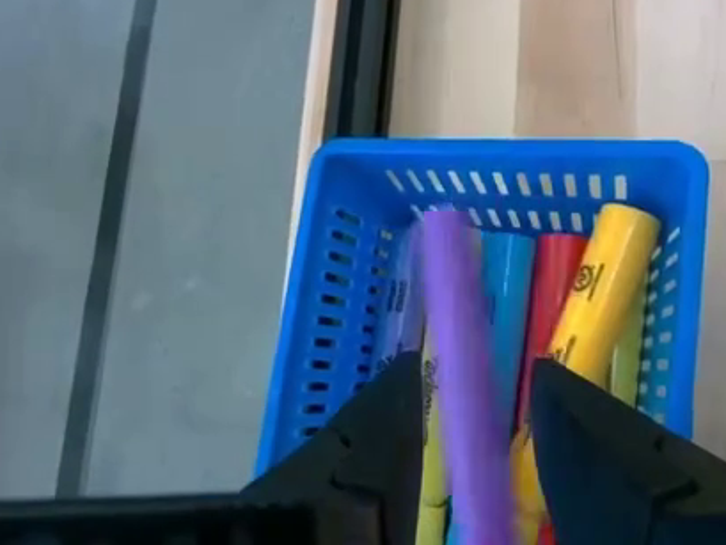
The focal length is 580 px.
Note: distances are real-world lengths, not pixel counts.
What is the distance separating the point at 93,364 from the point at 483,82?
122.0cm

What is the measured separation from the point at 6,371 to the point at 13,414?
100 millimetres

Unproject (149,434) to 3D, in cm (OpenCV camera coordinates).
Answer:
(-40.3, 31.0, 114.5)

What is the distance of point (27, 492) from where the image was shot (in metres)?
1.263

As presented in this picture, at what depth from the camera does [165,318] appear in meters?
1.179

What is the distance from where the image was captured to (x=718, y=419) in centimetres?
16.4

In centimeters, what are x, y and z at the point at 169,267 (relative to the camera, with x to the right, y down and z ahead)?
(-38.1, -1.0, 119.7)

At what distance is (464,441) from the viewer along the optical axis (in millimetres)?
144

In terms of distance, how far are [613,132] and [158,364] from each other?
3.641ft

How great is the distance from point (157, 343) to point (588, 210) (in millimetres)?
1125

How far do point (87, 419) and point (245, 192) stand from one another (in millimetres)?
565

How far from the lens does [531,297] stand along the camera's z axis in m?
0.181

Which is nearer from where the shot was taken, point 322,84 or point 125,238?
point 322,84

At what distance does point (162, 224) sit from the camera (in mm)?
1225

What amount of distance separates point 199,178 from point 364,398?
1.181 meters

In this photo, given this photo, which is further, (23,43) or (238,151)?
(23,43)

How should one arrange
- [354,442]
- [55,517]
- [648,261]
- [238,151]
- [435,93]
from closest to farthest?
[55,517] < [354,442] < [648,261] < [435,93] < [238,151]

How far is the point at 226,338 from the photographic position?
1.109m

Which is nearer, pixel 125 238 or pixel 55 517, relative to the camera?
pixel 55 517

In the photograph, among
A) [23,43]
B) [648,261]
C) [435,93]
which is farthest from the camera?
[23,43]

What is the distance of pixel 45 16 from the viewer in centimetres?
153.9

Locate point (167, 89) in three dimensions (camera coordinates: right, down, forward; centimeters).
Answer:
(-41.3, -39.1, 128.6)

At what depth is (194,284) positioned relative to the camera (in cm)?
116.0
